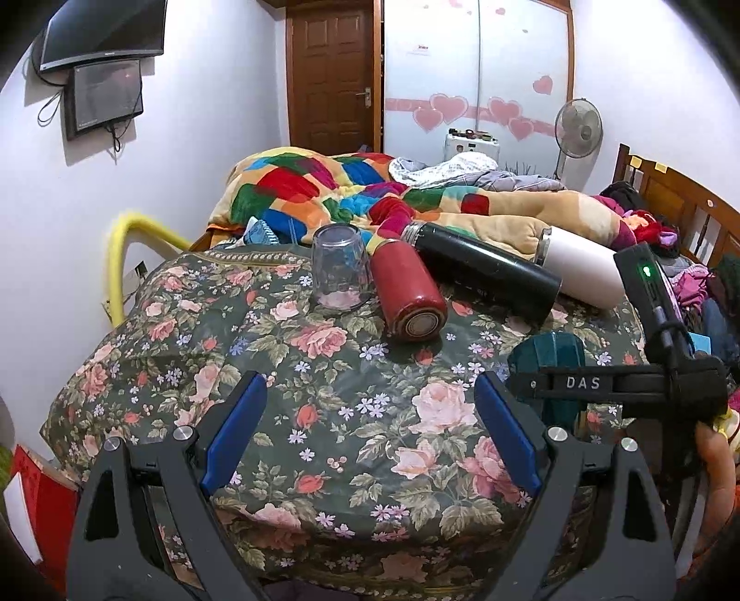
(1) To grasp the red flask, what opening width is needed? In centimetres, please.
Solution: 5.7 cm
(2) What's the distance from my viewpoint to the red flask? In centimetres, please.
Solution: 25.3 cm
(3) For this image, determine the depth of the patchwork blanket at (301, 191). In centimetres, please.
Solution: 70.8 cm
